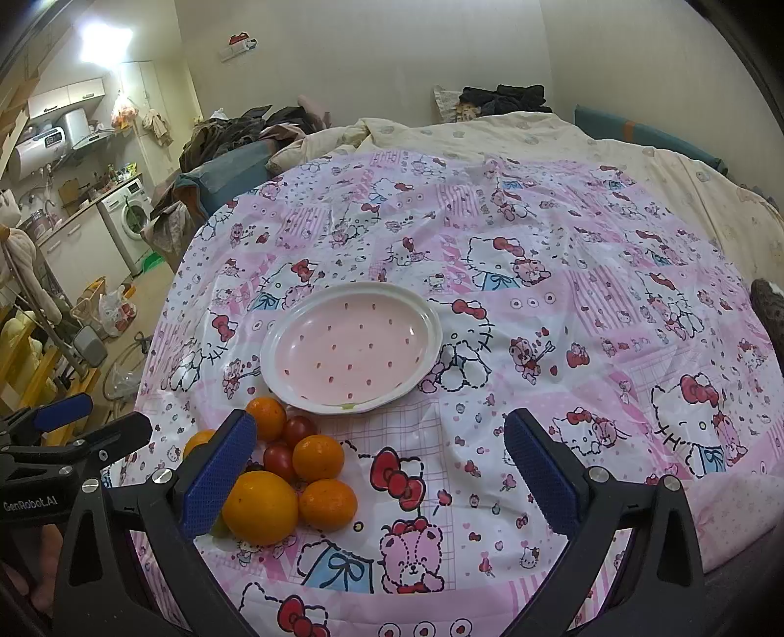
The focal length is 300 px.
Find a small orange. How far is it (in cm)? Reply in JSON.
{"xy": [328, 502], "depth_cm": 19.1}
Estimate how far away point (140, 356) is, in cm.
118.1
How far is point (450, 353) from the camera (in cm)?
30.4
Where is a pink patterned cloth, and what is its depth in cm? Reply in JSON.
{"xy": [583, 308], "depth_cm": 30.3}
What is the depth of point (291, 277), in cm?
45.3
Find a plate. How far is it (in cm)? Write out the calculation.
Pixel: (352, 348)
Edges: (261, 356), (441, 339)
Size in the image = √((441 − 261)² + (356 − 339)²) = 181 px
Physical size ≈ 19.6 cm
Distance from the camera = focal length × physical size / size in the image = 300 × 19.6 / 181 = 32.5 cm
